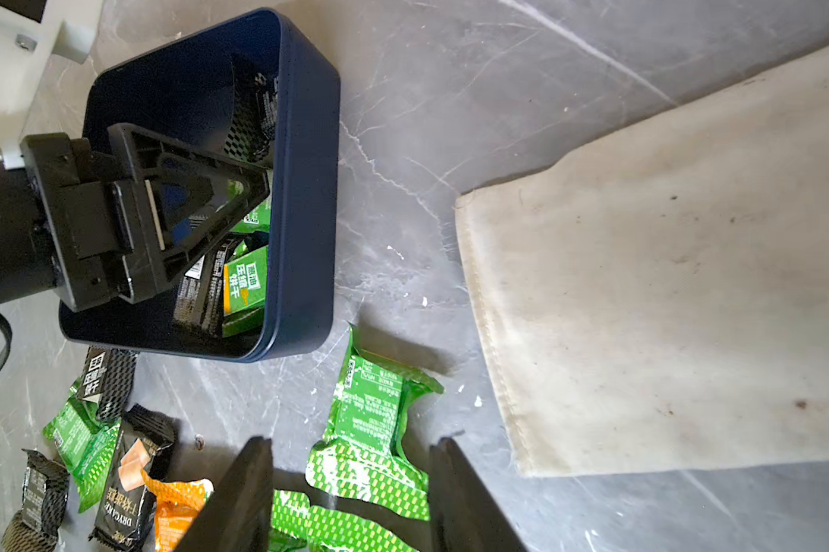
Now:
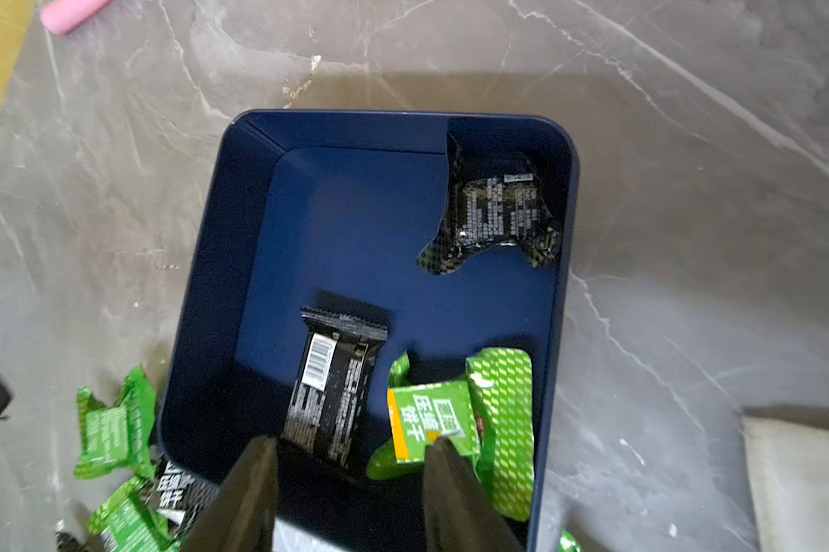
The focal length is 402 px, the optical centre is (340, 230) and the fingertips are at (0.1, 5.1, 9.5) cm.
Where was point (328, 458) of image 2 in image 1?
[199, 328]
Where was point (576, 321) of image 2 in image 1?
[354, 169]
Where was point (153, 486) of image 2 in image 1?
[83, 386]
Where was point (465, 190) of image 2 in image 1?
[260, 92]
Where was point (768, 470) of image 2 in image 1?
[469, 228]
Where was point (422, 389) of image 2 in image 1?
[240, 260]
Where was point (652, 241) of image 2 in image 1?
[397, 91]
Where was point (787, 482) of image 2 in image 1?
[479, 230]
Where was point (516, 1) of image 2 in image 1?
out of view
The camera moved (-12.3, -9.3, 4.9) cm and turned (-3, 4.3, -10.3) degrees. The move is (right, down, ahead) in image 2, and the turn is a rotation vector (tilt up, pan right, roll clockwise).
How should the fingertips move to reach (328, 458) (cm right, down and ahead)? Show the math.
Same point in image 1: (199, 328)
Lens distortion: small
Corrected for the turn = (199, 328) rotated by (3, -4.3, 10.3) degrees = (152, 279)
Parallax in y = 279 - 458 = -179 px
Pixels from centre = 279 - 230 = 49 px
Depth = (focal length * move down - pixels from centre * move ahead) / parallax = (402 * (-9.3) - 49 * 4.9) / (-179) = (-3738.6 - 240.1) / (-179) = -3978.7 / (-179) = 22.2 cm
Right of the camera ≈ -0.7 cm
Down from the camera ≈ 11.8 cm
From the fingertips = (right, down, depth) - fingertips = (-0.7, 11.8, 22.2) - (0.1, 5.1, 9.5) = (-0.8, 6.7, 12.7) cm
If I closed now, would that point be between the fingertips? no
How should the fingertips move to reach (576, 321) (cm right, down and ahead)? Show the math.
Same point in image 1: (354, 169)
Lens distortion: small
Corrected for the turn = (354, 169) rotated by (3, -4.3, 10.3) degrees = (337, 148)
Parallax in x = 337 - 576 = -239 px
Pixels from centre = 337 - 340 = -3 px
Depth = (focal length * move right - pixels from centre * move ahead) / parallax = (402 * (-12.3) - (-3) * 4.9) / (-239) = (-4944.6 - (-14.7)) / (-239) = -4929.9 / (-239) = 20.6 cm
Right of the camera ≈ 12.1 cm
Down from the camera ≈ 4.3 cm
From the fingertips = (right, down, depth) - fingertips = (12.1, 4.3, 20.6) - (0.1, 5.1, 9.5) = (12.0, -0.8, 11.1) cm
If I closed now, would that point be between the fingertips? no
